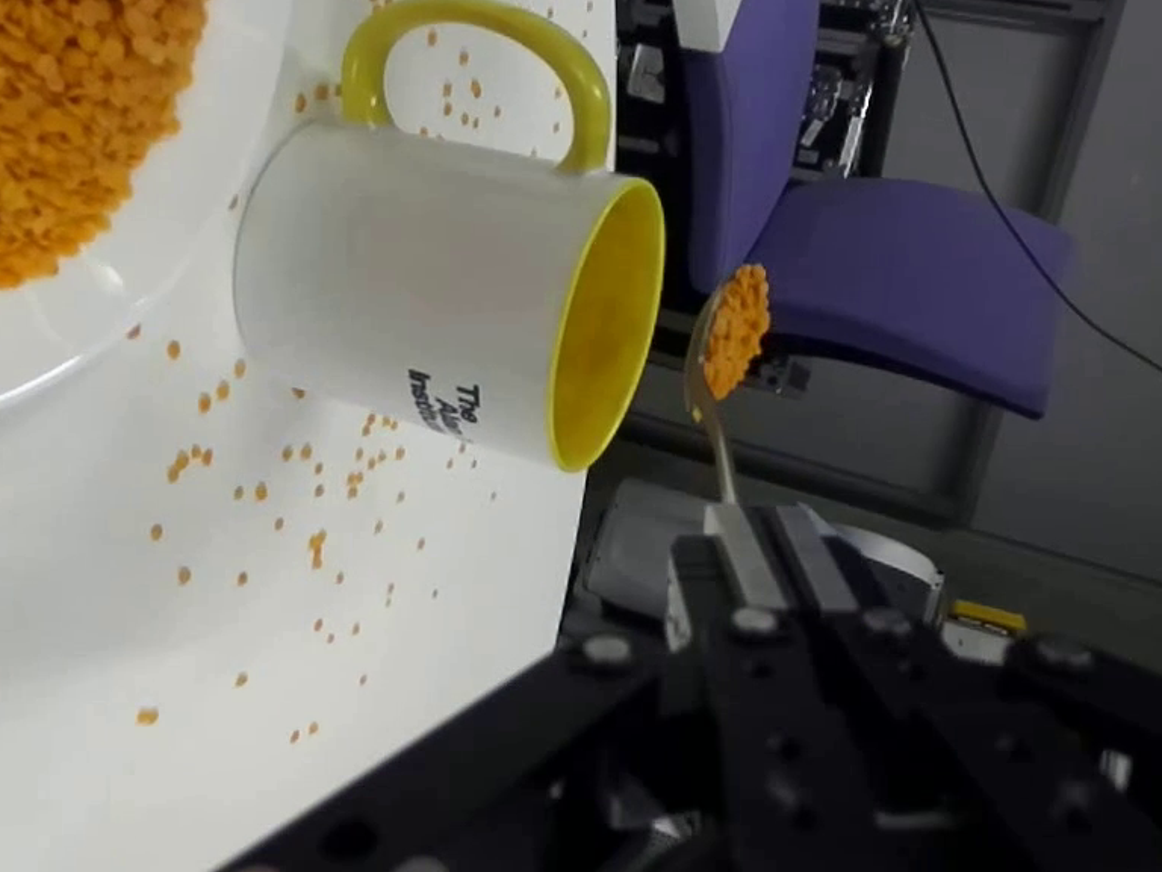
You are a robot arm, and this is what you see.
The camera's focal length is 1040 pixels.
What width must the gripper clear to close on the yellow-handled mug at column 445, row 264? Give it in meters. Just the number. 0.114
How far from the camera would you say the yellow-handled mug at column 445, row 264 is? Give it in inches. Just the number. 10.0
